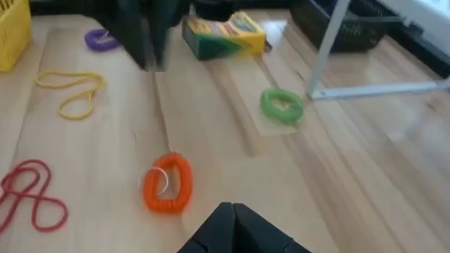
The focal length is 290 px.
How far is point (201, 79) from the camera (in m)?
0.357
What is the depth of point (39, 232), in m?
0.214
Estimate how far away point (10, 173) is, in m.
0.245
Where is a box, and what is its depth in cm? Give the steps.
Location: (235, 37)
Edge pixels: (186, 39), (264, 31)
Size in pixels = √((264 − 186)² + (39 − 31)²) = 78 px
True size ≈ 10.6 cm
Distance from the camera = focal length × true size ÷ size in pixels = 290 × 10.6 ÷ 78 = 39.4 cm
